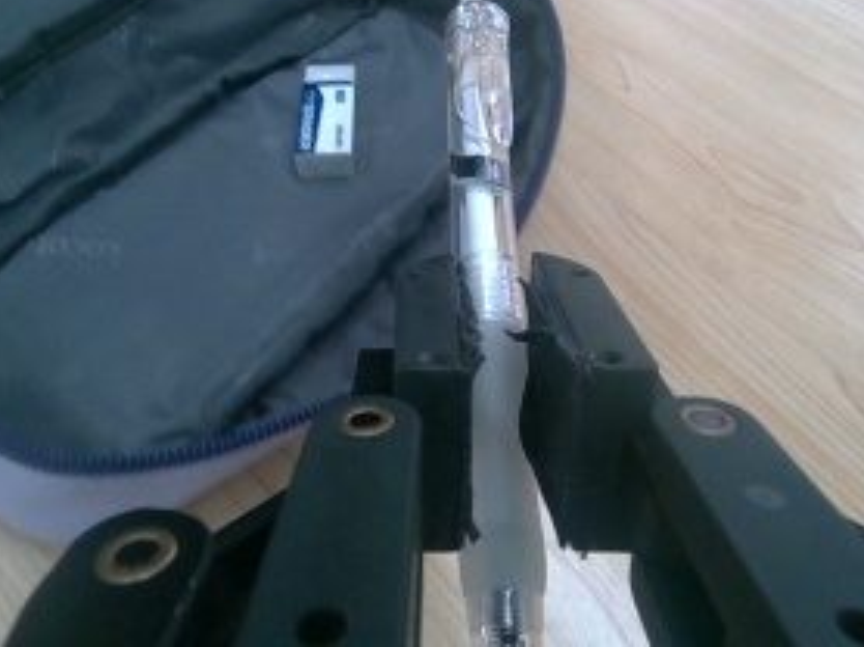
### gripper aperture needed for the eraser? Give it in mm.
17 mm.

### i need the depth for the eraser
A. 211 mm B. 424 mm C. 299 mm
A

